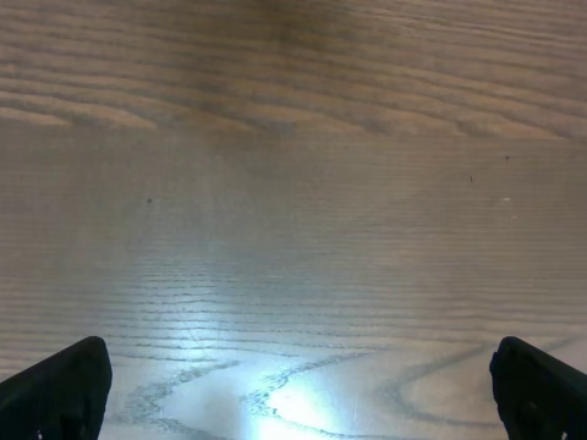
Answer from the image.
- How far is the point at x=179, y=340 from the point at x=97, y=325 (cm)? No need to be exact. Answer in JSON.
- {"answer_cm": 6}
- How far is the point at x=126, y=69 from the point at x=237, y=278 (cm)? No need to be exact. Answer in JSON.
- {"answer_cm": 18}
- How far is the point at x=459, y=36 from the point at x=394, y=226 (cm)? No need to be exact. Answer in JSON.
- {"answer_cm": 17}
- Report the depth value at the point at x=179, y=340. Use cm. No need to be exact. Answer in JSON.
- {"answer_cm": 31}
